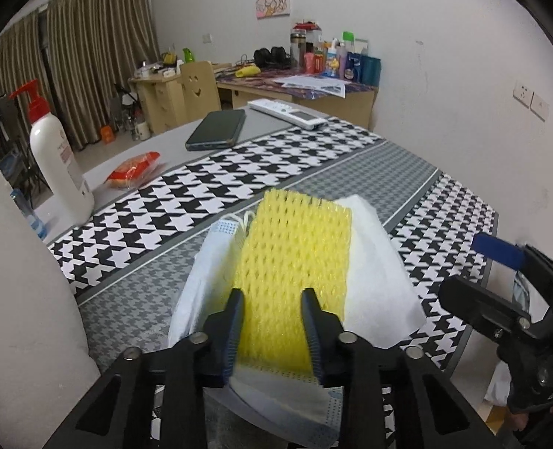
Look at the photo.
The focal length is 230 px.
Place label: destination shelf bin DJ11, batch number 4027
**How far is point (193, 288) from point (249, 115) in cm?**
Approx. 41.1cm.

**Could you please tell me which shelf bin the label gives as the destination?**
Shelf bin DJ11

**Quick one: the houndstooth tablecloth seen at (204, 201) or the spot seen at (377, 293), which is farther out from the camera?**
The houndstooth tablecloth.

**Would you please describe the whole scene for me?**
A yellow fluffy cloth and some white material lie on a table covered with a black, white and grey patterned cloth, with dark gripper parts in the foreground. A white pump bottle, a red packet and a dark flat object are also on or beside the table. Behind it, there is a wooden desk with bottles and other items on top, along with a chair and curtains.

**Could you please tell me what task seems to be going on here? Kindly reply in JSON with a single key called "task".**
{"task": "handling or folding cloths on a table"}

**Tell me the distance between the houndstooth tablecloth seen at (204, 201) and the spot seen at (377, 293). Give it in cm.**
Approx. 18.7cm.

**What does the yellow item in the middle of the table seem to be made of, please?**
It seems to be made of a soft, fluffy fabric, much like a microfibre cloth.

